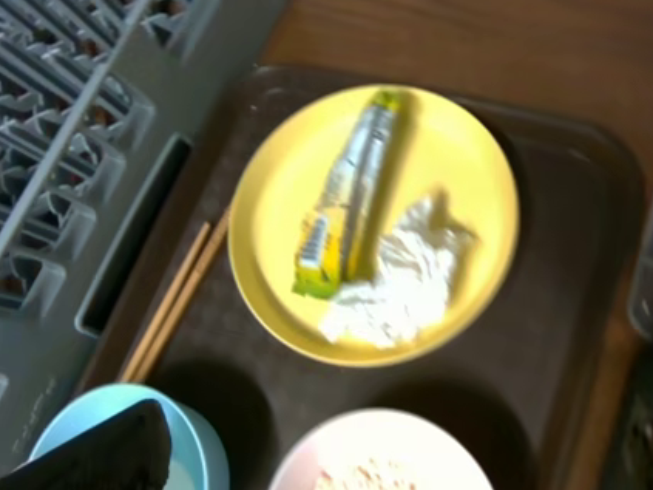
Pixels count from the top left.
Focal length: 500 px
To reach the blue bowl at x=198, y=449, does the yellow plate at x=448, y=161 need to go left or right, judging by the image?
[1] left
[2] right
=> 1
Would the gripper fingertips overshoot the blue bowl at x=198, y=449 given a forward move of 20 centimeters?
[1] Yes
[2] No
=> 1
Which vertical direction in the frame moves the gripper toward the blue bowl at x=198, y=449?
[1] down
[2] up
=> 1
